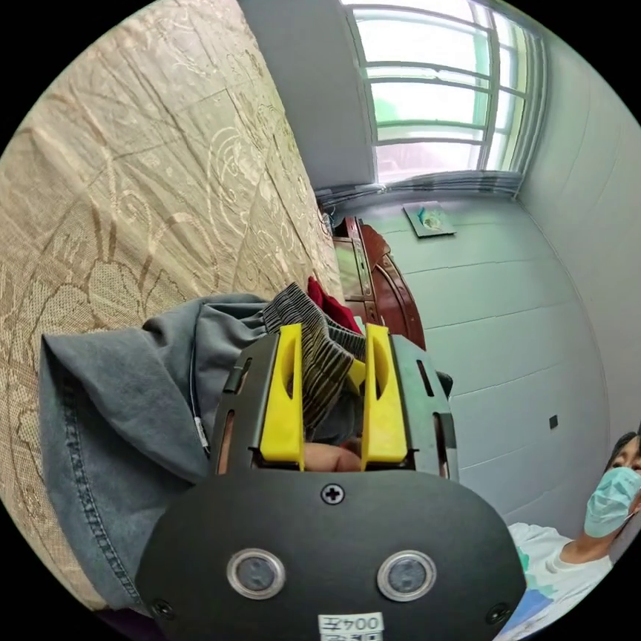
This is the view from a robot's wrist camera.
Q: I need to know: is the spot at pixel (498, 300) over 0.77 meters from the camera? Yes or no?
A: yes
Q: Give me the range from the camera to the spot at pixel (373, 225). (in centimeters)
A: 222.9 centimeters
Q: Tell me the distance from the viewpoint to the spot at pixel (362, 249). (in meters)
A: 1.879 meters
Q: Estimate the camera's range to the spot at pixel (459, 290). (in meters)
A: 1.669 meters
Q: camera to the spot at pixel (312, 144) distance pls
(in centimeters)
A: 161.5 centimeters
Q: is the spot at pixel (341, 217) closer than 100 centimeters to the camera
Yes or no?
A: no
